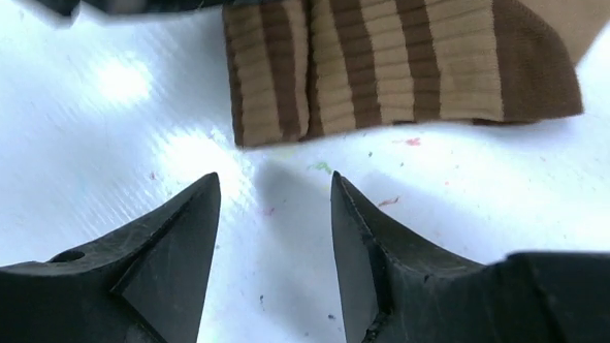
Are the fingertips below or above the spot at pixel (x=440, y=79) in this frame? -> In the frame, the fingertips are below the spot at pixel (x=440, y=79).
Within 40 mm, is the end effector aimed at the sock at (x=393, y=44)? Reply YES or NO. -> NO.
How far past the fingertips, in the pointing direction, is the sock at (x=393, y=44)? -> Something like 51 mm.
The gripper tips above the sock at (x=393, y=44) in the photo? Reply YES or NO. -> NO.
